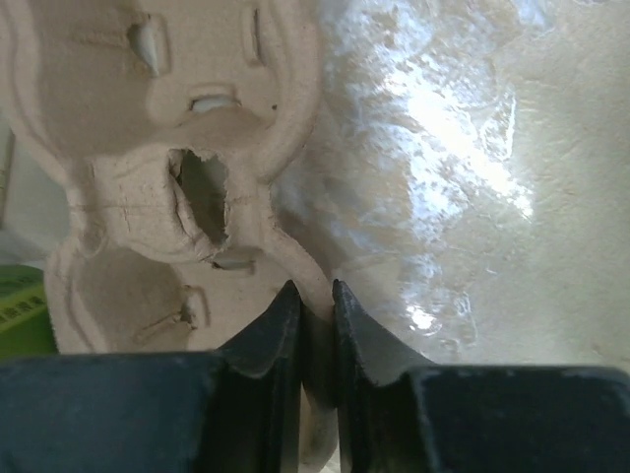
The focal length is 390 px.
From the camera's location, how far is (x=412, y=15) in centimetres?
13.4

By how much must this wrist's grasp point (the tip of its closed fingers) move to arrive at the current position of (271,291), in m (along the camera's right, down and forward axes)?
(-0.020, 0.003, 0.014)

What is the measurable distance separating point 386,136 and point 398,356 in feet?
0.306

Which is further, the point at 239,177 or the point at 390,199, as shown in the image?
the point at 390,199

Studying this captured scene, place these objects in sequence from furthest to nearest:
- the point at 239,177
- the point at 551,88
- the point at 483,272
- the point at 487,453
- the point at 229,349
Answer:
the point at 483,272 → the point at 551,88 → the point at 239,177 → the point at 229,349 → the point at 487,453

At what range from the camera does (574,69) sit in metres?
0.133

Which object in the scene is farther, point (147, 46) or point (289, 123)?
point (147, 46)

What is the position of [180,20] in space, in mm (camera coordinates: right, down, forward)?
(-53, -82, 142)

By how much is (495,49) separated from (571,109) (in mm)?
35

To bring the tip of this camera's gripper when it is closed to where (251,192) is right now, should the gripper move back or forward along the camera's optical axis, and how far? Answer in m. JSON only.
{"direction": "back", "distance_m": 0.039}

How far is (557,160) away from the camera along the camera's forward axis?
0.142 meters

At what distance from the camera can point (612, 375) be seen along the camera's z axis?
3.3 cm

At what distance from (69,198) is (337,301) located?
90 mm

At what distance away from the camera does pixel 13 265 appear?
0.169 m

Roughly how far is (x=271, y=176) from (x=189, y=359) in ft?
0.261

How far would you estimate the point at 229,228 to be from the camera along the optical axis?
11.6 centimetres

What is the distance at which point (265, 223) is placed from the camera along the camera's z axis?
11.3cm

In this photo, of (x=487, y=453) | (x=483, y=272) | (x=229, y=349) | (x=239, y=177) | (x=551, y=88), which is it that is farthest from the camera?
(x=483, y=272)

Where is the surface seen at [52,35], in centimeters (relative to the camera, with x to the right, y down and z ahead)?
(-8.3, -6.3, 11.8)

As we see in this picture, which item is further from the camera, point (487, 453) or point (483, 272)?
point (483, 272)

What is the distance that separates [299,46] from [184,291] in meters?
0.114

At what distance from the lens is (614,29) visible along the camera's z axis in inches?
5.05

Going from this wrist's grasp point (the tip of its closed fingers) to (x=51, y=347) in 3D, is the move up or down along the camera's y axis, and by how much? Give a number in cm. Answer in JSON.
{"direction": "down", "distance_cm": 2.3}

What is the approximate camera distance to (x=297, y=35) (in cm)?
9.5

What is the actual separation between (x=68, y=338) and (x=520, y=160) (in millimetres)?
176

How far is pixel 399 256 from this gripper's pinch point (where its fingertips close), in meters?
0.036

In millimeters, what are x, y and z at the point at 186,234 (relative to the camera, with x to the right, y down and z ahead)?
(-41, -3, 117)
